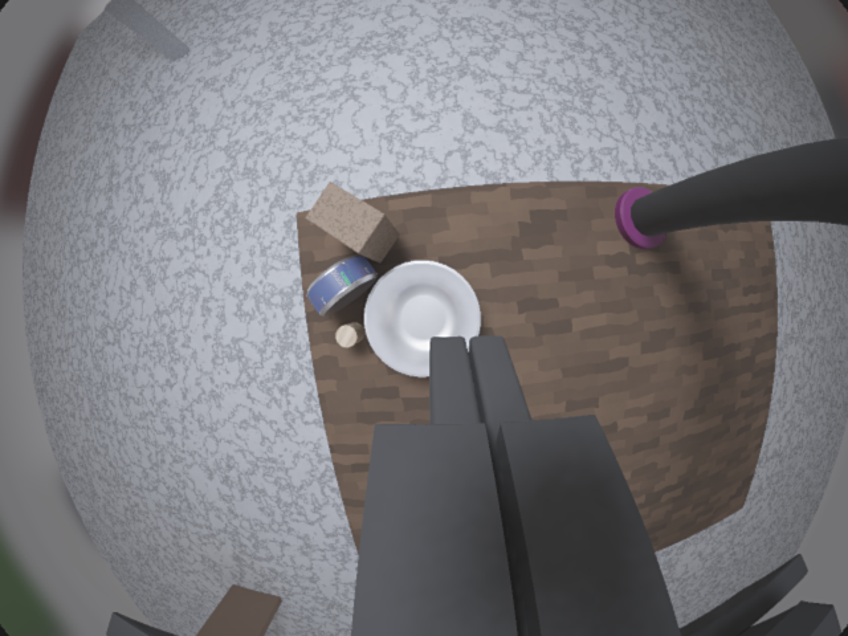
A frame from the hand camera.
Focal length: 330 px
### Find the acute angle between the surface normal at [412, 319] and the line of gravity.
0 deg

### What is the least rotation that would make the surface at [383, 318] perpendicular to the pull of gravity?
44 deg

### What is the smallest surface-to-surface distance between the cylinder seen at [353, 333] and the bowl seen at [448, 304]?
12 mm

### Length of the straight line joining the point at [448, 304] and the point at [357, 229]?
162 mm

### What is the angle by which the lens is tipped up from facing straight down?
6 deg

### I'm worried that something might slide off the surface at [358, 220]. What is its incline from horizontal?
0 deg

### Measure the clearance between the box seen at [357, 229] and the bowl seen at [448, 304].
21 mm

